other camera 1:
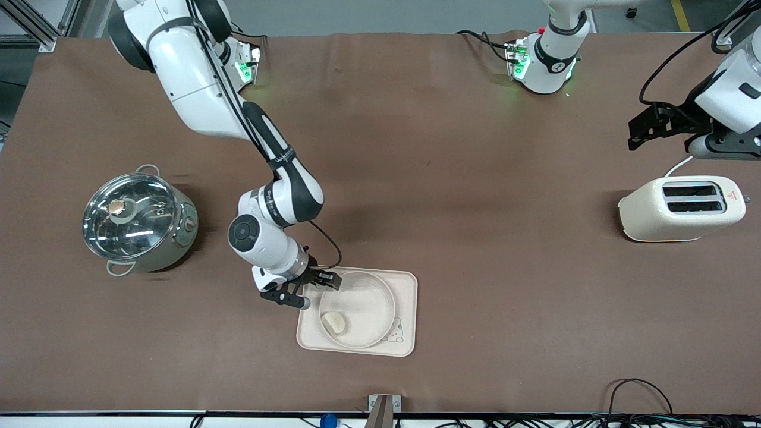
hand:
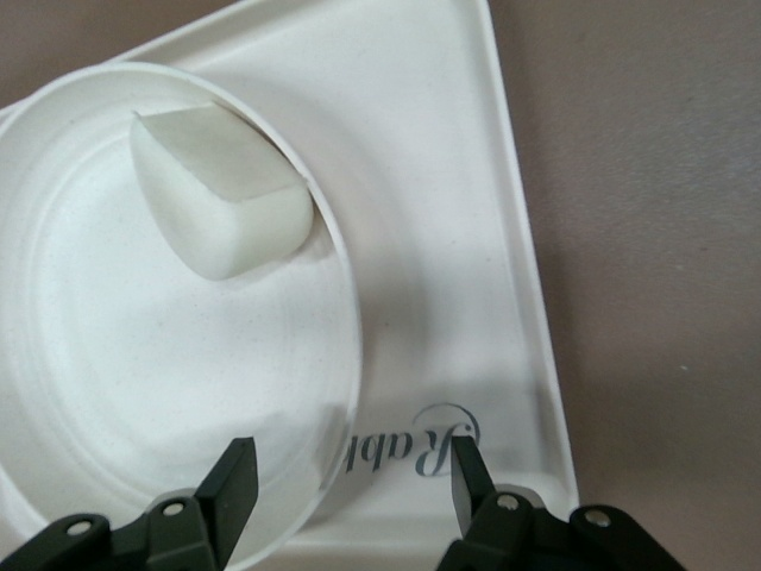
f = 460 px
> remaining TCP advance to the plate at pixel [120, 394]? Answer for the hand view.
5.5 cm.
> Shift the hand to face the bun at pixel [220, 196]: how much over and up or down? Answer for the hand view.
3.9 cm left / 9.0 cm up.
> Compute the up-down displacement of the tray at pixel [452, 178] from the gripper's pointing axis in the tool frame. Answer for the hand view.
9.7 cm up.
